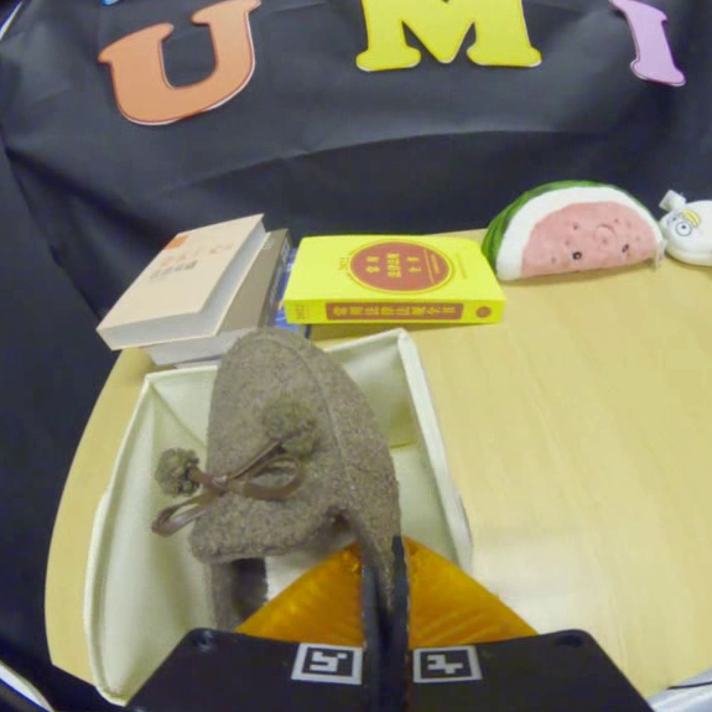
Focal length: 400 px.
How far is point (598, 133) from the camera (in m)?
0.637
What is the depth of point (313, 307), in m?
0.456
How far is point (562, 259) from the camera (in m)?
0.518
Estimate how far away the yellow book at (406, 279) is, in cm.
51.3
